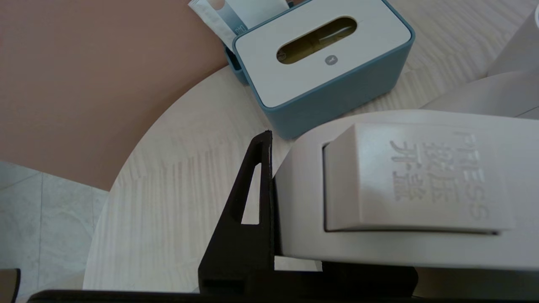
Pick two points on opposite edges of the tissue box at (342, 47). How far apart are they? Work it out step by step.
True size ≈ 17.4 cm
Edges: (254, 92), (403, 18)
Size in the image = sqrt((403 - 254)^2 + (92 - 18)^2) = 166 px
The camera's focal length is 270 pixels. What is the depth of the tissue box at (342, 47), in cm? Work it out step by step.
Depth = focal length * true size / size in the image = 270 * 17.4 / 166 = 28.3 cm
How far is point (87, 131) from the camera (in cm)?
47.8
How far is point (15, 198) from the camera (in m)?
1.513
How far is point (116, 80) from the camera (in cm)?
40.2
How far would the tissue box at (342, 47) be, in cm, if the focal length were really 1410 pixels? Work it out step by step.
Depth = focal length * true size / size in the image = 1410 * 17.4 / 166 = 147.8 cm
